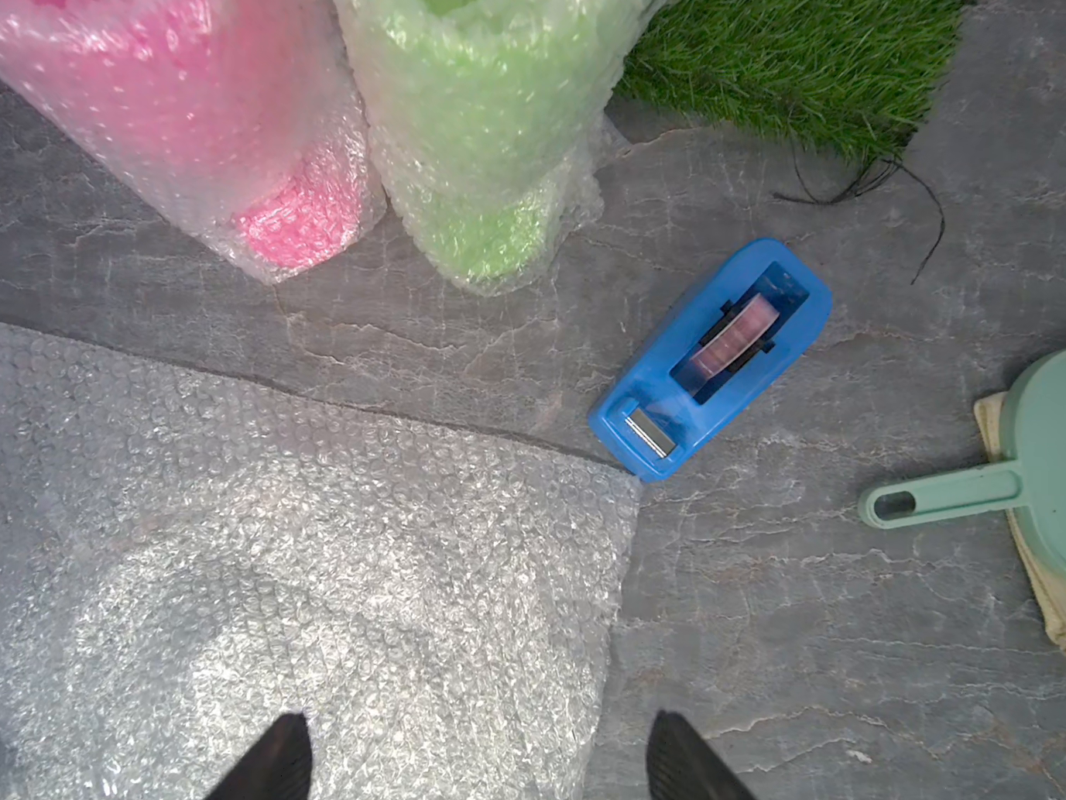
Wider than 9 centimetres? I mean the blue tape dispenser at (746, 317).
No.
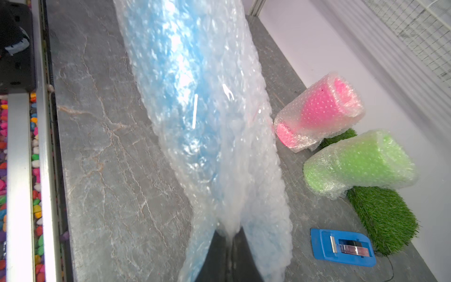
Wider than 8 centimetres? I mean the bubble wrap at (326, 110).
Yes.
